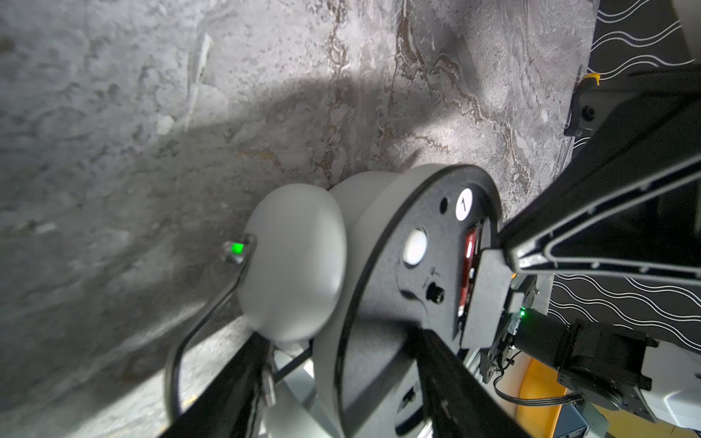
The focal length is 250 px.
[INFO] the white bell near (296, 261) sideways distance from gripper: Left: 13 millimeters.
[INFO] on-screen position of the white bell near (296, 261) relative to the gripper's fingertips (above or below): Above.
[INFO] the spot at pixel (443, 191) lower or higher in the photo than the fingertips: Higher.
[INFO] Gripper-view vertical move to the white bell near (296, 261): Up.
